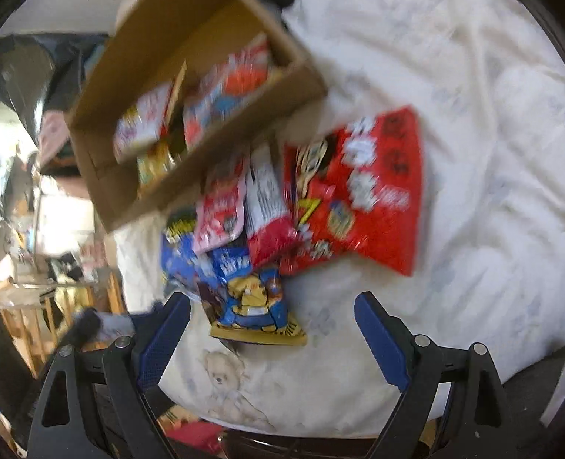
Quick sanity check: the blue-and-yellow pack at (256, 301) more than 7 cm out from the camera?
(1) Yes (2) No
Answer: 1
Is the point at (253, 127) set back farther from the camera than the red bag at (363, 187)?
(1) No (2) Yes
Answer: 2
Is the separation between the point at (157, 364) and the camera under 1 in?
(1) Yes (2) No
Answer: 2
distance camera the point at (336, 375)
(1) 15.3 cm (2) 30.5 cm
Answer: 1
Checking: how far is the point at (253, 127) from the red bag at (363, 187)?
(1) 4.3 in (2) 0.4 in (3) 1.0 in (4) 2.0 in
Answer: 1
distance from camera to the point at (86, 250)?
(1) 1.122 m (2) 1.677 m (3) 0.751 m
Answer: 2
